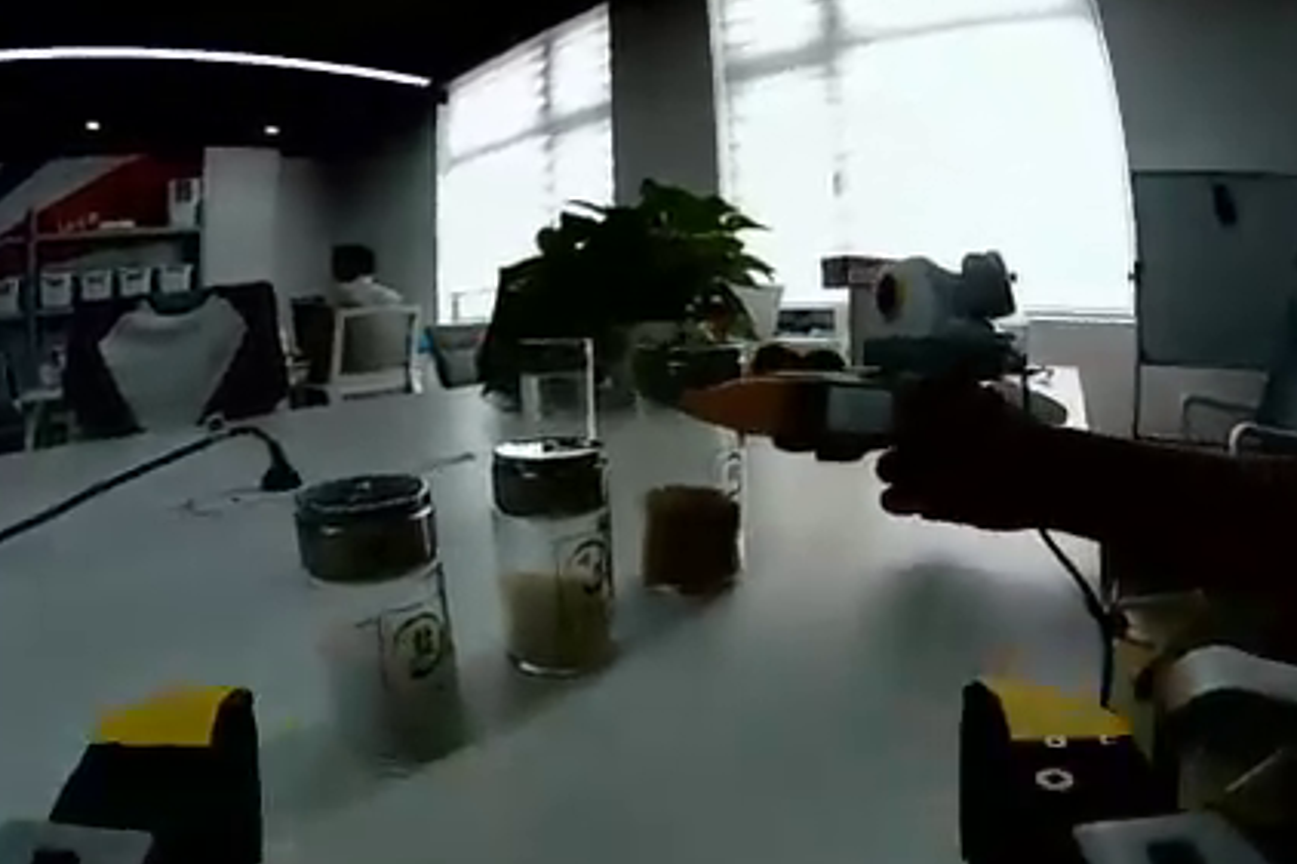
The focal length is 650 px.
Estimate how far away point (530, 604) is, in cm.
23.6
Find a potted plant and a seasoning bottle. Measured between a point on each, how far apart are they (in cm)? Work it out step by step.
Potted plant: pixel (637, 278), depth ≈ 100.3 cm
Seasoning bottle: pixel (548, 478), depth ≈ 22.9 cm
Offset across the image ≈ 24.2 cm
Depth offset = 100.3 - 22.9 = 77.4 cm
Straight-line distance = √(offset across the image² + depth offset²) = √(24.2² + 77.4²) = 81.1 cm
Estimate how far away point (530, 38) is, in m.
3.38
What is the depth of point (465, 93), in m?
3.92
